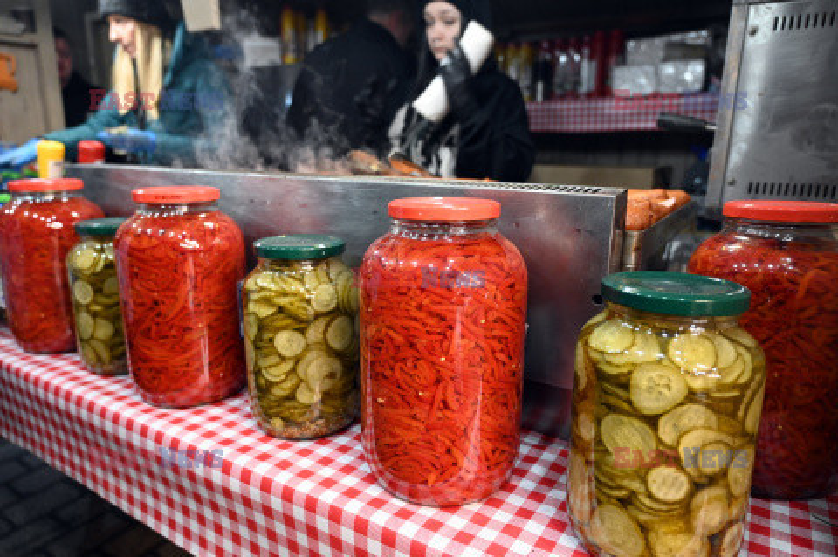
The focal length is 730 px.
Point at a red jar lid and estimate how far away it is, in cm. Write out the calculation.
Position in the image: (444, 208)
Edges: (388, 208), (500, 208)
Size in the image = 500 - 388 = 112 px
Real size ≈ 9.6 cm
Distance = focal length · real size / size in the image = 730 · 9.6 / 112 = 62.6 cm
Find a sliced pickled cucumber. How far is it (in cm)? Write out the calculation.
Position in the image: (657, 388)
Edges: (631, 390), (685, 385)
Size in the image = √((685 - 631)² + (390 - 385)²) = 54 px
Real size ≈ 4.0 cm
Distance = focal length · real size / size in the image = 730 · 4.0 / 54 = 54.1 cm
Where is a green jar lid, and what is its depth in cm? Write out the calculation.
Position in the image: (676, 294)
Edges: (603, 287), (749, 301)
Size in the image = √((749 - 603)² + (301 - 287)²) = 147 px
Real size ≈ 11.1 cm
Distance = focal length · real size / size in the image = 730 · 11.1 / 147 = 55.1 cm
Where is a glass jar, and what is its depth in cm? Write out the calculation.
Position in the image: (444, 351)
Edges: (440, 501), (444, 198)
Size in the image = √((444 - 440)² + (501 - 198)²) = 303 px
Real size ≈ 26.7 cm
Distance = focal length · real size / size in the image = 730 · 26.7 / 303 = 64.3 cm
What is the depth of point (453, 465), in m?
0.65
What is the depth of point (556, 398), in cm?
78.2
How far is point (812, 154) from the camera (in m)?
0.87
